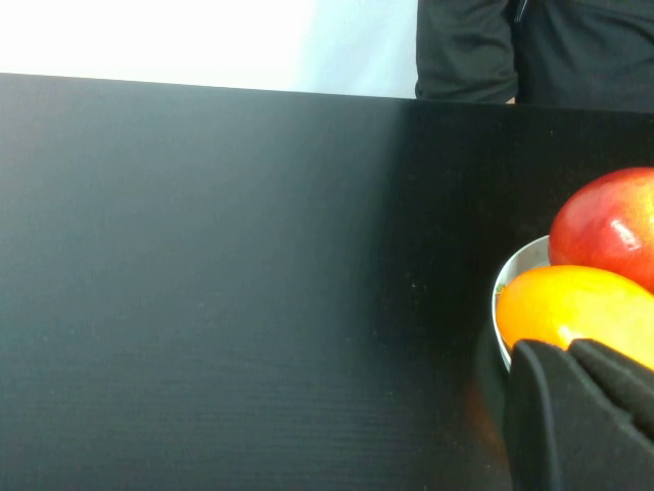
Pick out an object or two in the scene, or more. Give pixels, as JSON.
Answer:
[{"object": "apple", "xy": [608, 226]}, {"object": "mango", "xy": [571, 307]}]

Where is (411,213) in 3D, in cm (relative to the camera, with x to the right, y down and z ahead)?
(5.6, -2.6, 39.4)

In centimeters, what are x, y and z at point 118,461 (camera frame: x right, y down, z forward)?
(-9.1, 9.2, 27.5)

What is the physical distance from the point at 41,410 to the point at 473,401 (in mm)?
205

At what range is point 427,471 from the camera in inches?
10.35

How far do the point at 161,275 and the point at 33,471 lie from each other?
0.416 feet

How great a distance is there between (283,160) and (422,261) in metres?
0.142

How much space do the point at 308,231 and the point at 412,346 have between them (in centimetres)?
11.0

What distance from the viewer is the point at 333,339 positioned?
321mm

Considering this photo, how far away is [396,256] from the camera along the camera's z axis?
365mm

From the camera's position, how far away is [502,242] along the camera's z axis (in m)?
0.368

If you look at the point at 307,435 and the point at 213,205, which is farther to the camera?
the point at 213,205

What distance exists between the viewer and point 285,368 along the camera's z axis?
308 mm

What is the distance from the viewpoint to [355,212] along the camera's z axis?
0.399 meters

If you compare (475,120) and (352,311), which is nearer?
(352,311)

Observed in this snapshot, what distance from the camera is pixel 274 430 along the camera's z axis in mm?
282

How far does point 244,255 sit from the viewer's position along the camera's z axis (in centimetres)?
37.3
